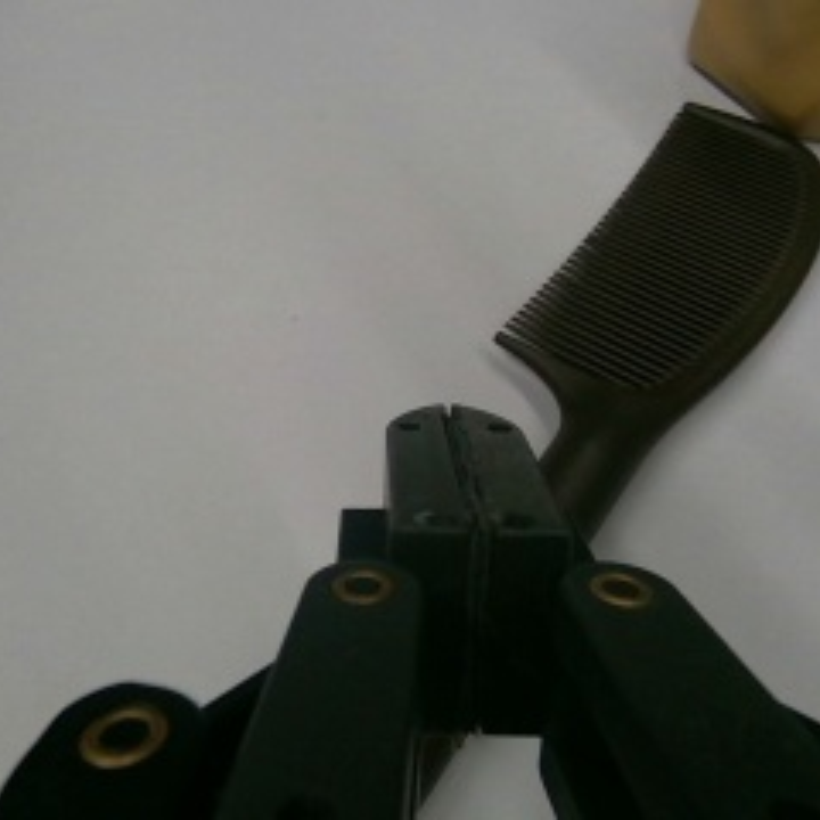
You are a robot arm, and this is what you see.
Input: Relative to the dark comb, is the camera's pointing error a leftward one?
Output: yes
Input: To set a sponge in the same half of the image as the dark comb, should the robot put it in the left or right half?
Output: right
